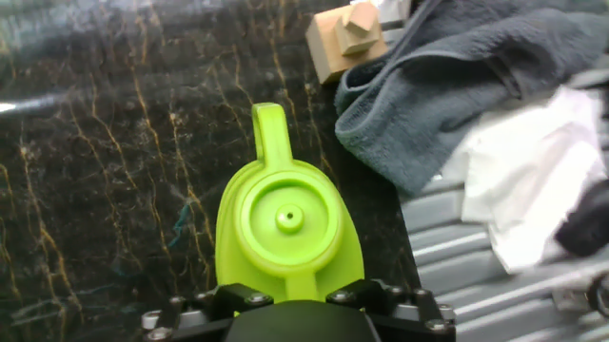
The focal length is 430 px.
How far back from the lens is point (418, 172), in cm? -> 45.9
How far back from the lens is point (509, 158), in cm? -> 48.3
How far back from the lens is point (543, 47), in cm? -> 42.0
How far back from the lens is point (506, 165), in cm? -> 48.2
